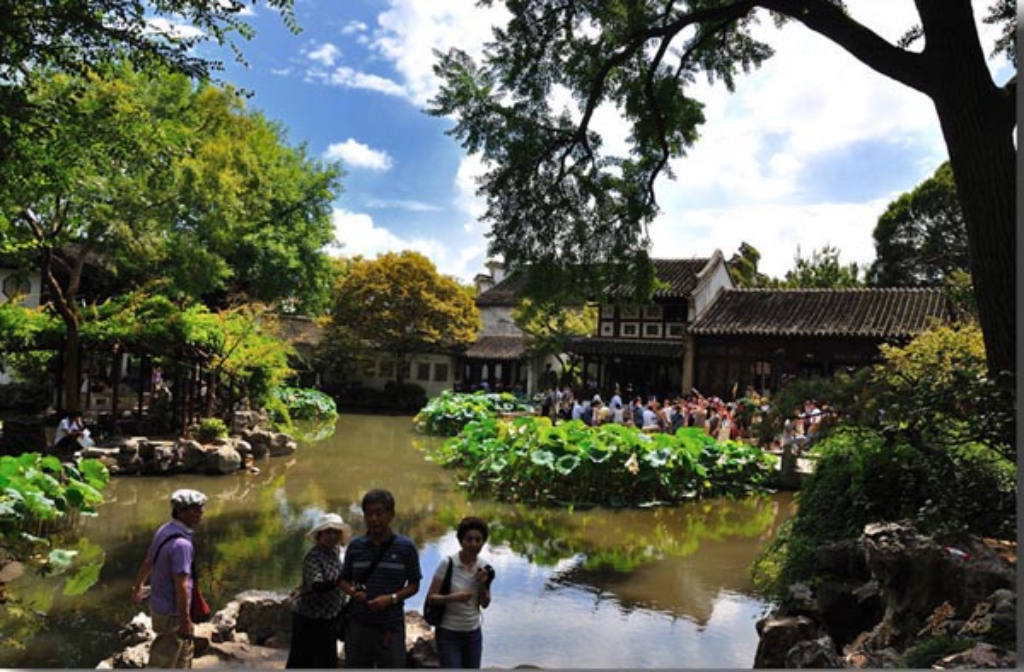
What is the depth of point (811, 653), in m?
4.03
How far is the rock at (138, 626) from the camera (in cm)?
522.7
